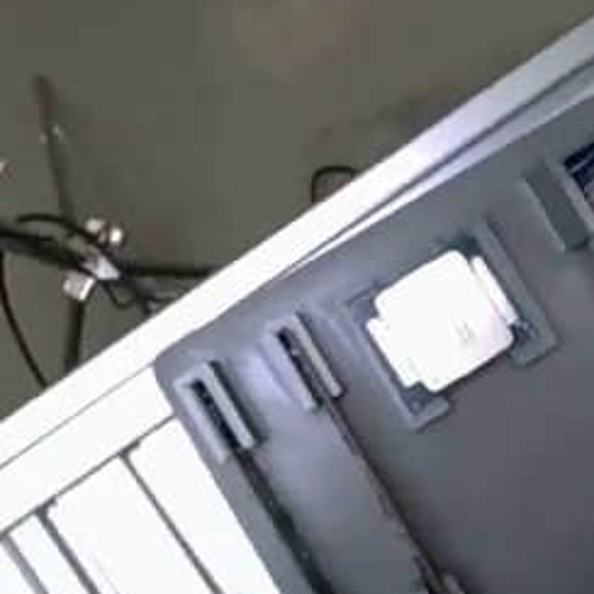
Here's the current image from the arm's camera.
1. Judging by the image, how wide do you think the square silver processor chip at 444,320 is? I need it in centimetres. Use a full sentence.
Side to side, the width of the square silver processor chip at 444,320 is about 5 centimetres.
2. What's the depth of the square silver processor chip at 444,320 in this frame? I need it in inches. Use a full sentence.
The range from the camera to the square silver processor chip at 444,320 is 14 inches.
